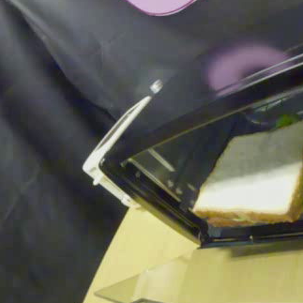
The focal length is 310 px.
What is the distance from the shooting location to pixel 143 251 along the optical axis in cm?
51.5

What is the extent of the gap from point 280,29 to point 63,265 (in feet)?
2.770

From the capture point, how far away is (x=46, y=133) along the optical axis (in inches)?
34.91

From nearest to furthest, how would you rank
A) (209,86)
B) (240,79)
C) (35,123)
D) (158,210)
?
(240,79) → (209,86) → (158,210) → (35,123)

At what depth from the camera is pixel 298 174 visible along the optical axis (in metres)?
0.204

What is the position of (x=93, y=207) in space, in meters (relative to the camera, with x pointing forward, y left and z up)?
(0.906, 0.182, -0.181)

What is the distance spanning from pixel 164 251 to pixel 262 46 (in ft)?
1.209

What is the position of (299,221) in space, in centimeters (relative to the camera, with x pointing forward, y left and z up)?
(25.2, -13.5, -7.4)

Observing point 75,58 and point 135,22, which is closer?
point 135,22

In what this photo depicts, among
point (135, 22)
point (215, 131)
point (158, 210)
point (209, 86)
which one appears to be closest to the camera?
point (209, 86)

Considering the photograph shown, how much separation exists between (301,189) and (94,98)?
85.3 centimetres

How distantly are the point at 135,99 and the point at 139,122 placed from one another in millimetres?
631

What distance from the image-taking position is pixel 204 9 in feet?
2.093

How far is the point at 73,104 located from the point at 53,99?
0.069 m

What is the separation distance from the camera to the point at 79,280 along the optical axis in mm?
830

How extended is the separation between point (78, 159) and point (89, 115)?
6.26 inches

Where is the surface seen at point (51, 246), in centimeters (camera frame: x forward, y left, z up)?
(82.0, 30.9, -28.3)

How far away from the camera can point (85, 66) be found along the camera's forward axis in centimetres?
90.0

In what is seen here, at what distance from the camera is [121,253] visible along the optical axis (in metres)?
0.575

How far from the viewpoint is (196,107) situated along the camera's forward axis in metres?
0.206

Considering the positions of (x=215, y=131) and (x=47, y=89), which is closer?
(x=215, y=131)

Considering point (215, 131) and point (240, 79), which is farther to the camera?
point (215, 131)

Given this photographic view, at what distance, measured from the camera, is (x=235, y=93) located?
0.178 meters
